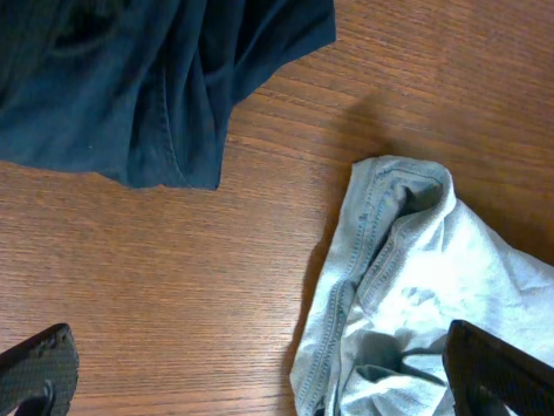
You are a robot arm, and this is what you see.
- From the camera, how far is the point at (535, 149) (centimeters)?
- Close to 23.0 cm.
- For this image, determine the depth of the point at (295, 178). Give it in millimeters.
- Maybe 192 mm.
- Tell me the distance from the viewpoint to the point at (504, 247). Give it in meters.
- It's 0.208 m away.
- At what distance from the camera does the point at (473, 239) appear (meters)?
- I'd estimate 0.190 m.
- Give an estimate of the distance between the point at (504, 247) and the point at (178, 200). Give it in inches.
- About 6.8 in apart.
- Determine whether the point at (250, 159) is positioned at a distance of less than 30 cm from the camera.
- Yes.
